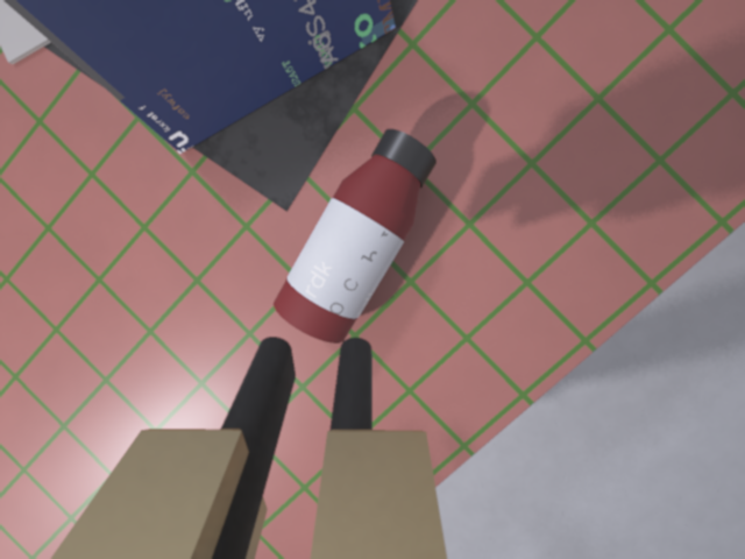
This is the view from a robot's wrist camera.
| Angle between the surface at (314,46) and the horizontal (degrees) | 61 |
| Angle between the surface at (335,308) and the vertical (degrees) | 61 |
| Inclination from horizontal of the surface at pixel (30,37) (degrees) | 0 |
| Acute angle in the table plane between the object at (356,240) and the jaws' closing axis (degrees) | 60 |
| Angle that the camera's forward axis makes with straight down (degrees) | 6 |
